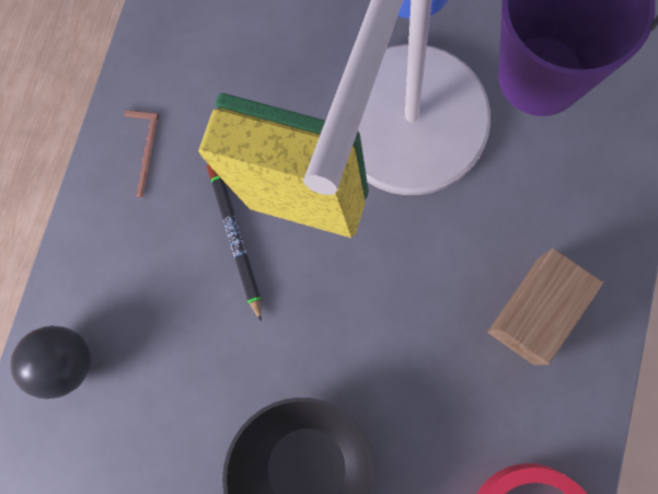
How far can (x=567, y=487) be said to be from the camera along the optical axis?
1.577ft

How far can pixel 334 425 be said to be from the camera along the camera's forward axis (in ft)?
1.69

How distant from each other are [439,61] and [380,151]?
0.315 ft

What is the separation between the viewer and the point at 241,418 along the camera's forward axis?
537 millimetres

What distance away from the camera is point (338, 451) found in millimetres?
521

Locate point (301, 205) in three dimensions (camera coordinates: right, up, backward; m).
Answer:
(-0.012, 0.019, -0.297)

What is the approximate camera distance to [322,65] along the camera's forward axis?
586 millimetres

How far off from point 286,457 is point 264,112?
13.53 inches

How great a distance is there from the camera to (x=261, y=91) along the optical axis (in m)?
0.59

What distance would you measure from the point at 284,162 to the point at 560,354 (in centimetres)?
35.7

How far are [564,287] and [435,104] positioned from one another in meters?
0.19

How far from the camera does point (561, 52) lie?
0.42m

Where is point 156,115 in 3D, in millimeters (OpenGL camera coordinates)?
(-151, 115, -586)

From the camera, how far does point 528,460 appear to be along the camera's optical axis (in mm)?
510

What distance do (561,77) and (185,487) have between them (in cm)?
41.7

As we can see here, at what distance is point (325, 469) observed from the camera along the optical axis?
1.705 feet

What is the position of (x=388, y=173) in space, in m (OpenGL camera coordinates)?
(0.050, 0.062, -0.548)

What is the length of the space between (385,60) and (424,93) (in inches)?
1.77
